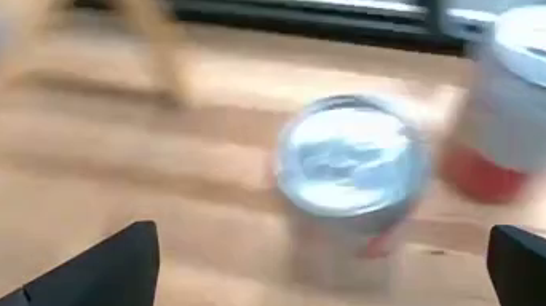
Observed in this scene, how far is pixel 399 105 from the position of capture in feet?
1.149

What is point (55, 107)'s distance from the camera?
1.274 feet

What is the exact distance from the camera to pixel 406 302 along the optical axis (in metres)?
0.293

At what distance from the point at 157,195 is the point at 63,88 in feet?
0.408

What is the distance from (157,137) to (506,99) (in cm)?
23.1

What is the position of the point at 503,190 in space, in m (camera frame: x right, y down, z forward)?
(0.133, 0.022, 0.292)

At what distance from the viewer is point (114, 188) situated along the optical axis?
13.80 inches

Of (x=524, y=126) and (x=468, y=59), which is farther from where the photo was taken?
(x=468, y=59)

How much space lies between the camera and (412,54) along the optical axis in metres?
0.367

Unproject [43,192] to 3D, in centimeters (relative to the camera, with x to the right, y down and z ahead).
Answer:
(-15.7, 2.7, 35.6)

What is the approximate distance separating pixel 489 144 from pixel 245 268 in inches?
6.19

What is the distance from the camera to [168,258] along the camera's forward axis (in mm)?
323

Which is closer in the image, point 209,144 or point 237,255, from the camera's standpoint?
point 237,255

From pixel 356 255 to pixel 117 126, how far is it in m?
0.210

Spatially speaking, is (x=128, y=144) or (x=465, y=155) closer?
(x=465, y=155)

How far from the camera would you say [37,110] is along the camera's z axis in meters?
0.389

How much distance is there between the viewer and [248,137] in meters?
0.355

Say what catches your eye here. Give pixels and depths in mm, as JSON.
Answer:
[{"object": "silver can", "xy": [350, 179], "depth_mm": 203}]
